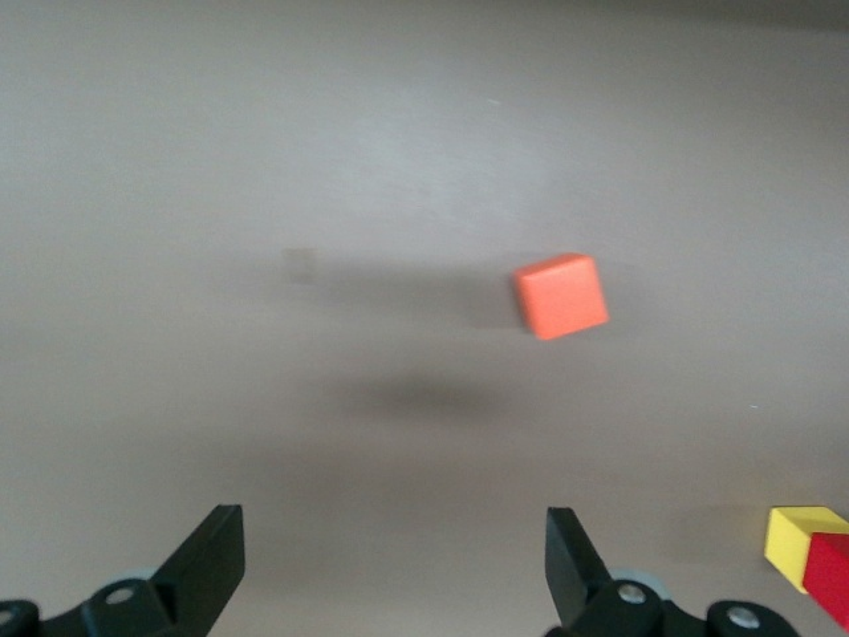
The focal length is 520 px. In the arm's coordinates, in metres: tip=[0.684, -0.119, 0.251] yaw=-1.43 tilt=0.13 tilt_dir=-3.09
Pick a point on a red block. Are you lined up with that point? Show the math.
Red block: at (827, 571)
Where the gripper would land: (419, 331)
Gap right in the image ≈ 0.303 m
Gap up in the image ≈ -0.175 m
Image right, in the arm's axes = (cos(yaw), sin(yaw)) = (cos(-1.43), sin(-1.43)) = (0.140, -0.990)
Image up, in the arm's axes = (-sin(yaw), cos(yaw)) = (0.990, 0.140)
Move = gap right × image right + gap up × image up = 0.303 × (0.140, -0.990) + (-0.175) × (0.990, 0.140) = (-0.131, -0.324) m
New position = tip + move = (0.684, -0.119) + (-0.131, -0.324) = (0.553, -0.443) m
Distance to move = √((-0.131)² + (-0.324)²) = 0.349 m
Lined up (within 0.02 m)? 0.349 ≥ 0.02, so no
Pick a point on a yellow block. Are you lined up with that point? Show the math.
Yellow block: at (791, 523)
Where the gripper would land: (419, 331)
Gap right in the image ≈ 0.309 m
Gap up in the image ≈ -0.167 m
Image right, in the arm's axes = (cos(yaw), sin(yaw)) = (cos(-1.43), sin(-1.43)) = (0.140, -0.990)
Image up, in the arm's axes = (-sin(yaw), cos(yaw)) = (0.990, 0.140)
Move = gap right × image right + gap up × image up = 0.309 × (0.140, -0.990) + (-0.167) × (0.990, 0.140) = (-0.122, -0.329) m
New position = tip + move = (0.684, -0.119) + (-0.122, -0.329) = (0.562, -0.448) m
Distance to move = √((-0.122)² + (-0.329)²) = 0.351 m
Lined up (within 0.02 m)? 0.351 ≥ 0.02, so no
